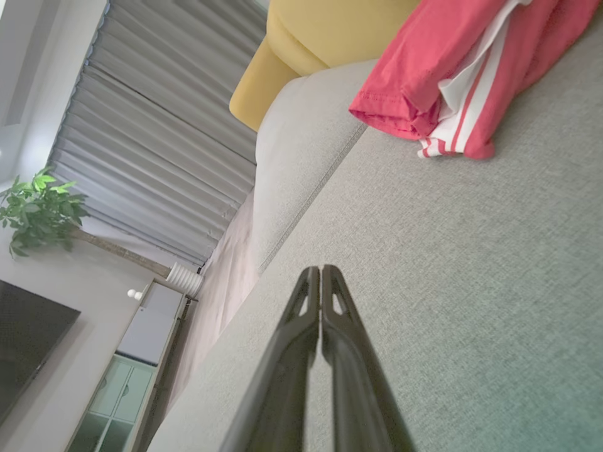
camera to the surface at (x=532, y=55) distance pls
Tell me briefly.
The range from the camera to the surface at (x=532, y=55) is 0.18 meters.

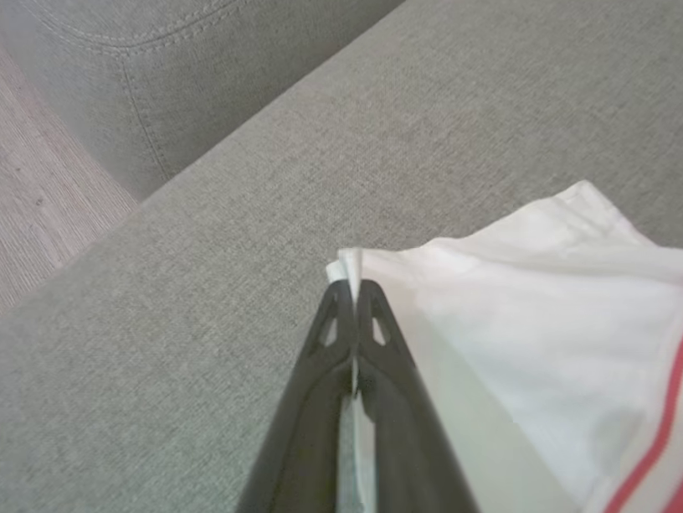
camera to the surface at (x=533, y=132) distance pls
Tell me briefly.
The range from the camera to the surface at (x=533, y=132) is 0.15 meters.

